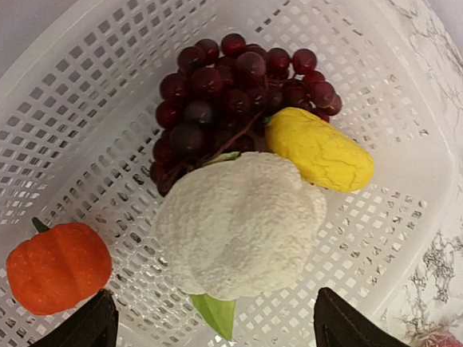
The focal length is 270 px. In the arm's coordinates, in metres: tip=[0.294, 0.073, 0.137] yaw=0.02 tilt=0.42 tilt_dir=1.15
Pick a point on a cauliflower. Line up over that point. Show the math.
Cauliflower: pixel (239, 225)
Going straight down, the gripper lands at: (198, 259)
Offset right in the image ≈ 0.021 m
Offset up in the image ≈ 0.020 m
Image right, in the arm's axes = (cos(yaw), sin(yaw)) = (cos(0.02), sin(0.02)) = (1.000, 0.020)
Image up, in the arm's axes = (-sin(yaw), cos(yaw)) = (-0.020, 1.000)
Move = offset right * image right + offset up * image up = 0.021 * (1.000, 0.020) + 0.020 * (-0.020, 1.000) = (0.021, 0.020) m
Target = tip + move = (0.294, 0.073) + (0.021, 0.020) = (0.315, 0.093) m
Distance to move = sqrt(0.021^2 + 0.020^2) = 0.029 m
Lined up before the move (within 0.02 m)? 0.029 >= 0.02, so no
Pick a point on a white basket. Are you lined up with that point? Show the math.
White basket: pixel (72, 88)
Going straight down, the gripper lands at: (198, 259)
Offset right in the image ≈ -0.072 m
Offset up in the image ≈ 0.098 m
Image right, in the arm's axes = (cos(yaw), sin(yaw)) = (cos(0.02), sin(0.02)) = (1.000, 0.020)
Image up, in the arm's axes = (-sin(yaw), cos(yaw)) = (-0.020, 1.000)
Move = offset right * image right + offset up * image up = -0.072 * (1.000, 0.020) + 0.098 * (-0.020, 1.000) = (-0.074, 0.097) m
Target = tip + move = (0.294, 0.073) + (-0.074, 0.097) = (0.220, 0.170) m
Distance to move = sqrt((-0.074)^2 + 0.097^2) = 0.122 m
Lined up (within 0.02 m)? 0.122 >= 0.02, so no
